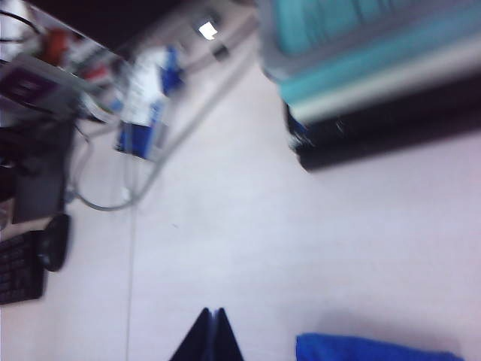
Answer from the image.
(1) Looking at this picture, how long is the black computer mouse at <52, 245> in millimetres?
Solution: I make the black computer mouse at <52, 245> about 106 millimeters.
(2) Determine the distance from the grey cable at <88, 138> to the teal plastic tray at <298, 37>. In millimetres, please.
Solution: About 557 millimeters apart.
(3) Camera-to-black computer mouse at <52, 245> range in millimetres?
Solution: I'd say 656 millimeters.
